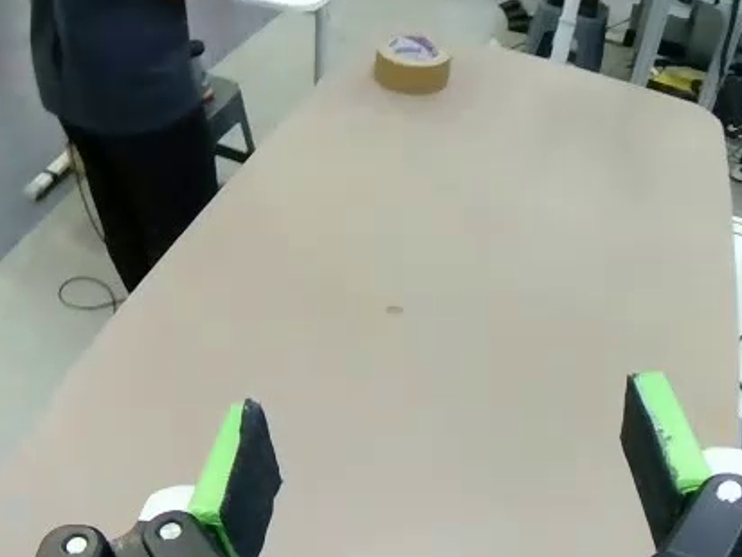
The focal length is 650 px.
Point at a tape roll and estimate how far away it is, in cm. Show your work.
Position in the image: (413, 65)
Opposite edges: (375, 65), (449, 65)
Size in the image = 449 − 375 = 74 px
True size ≈ 10.4 cm
Distance from the camera = focal length × true size / size in the image = 650 × 10.4 / 74 = 91.4 cm
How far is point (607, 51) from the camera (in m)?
3.010
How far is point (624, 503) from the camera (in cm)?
48.5
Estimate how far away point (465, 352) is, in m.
0.591
